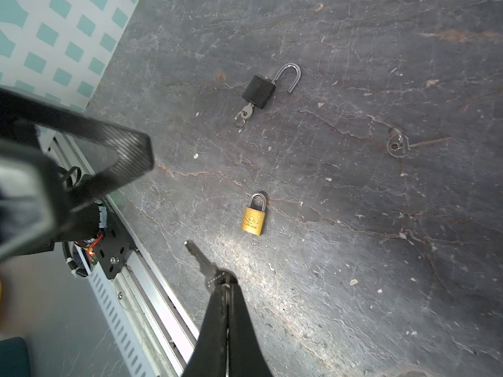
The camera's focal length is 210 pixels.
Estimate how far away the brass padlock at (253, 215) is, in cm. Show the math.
True span ≈ 4.4 cm
Edge pixels: (250, 232), (259, 192)
Apparent span = √((259 − 250)² + (232 − 192)²) = 41 px
Depth = focal length × true span / apparent span = 210 × 4.4 / 41 = 22.5 cm
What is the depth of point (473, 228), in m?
0.157
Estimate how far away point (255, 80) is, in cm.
25.9
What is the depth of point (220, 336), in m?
0.066
